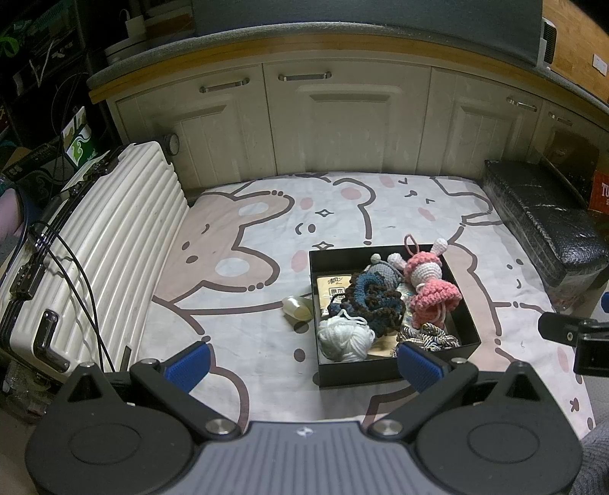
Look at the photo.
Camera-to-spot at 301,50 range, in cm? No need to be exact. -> ~40 cm.
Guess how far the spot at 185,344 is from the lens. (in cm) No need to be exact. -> ~39 cm.
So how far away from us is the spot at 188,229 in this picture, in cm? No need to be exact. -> ~57 cm.
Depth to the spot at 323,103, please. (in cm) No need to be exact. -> ~51 cm.
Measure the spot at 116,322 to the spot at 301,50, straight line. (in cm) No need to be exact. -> ~56 cm.
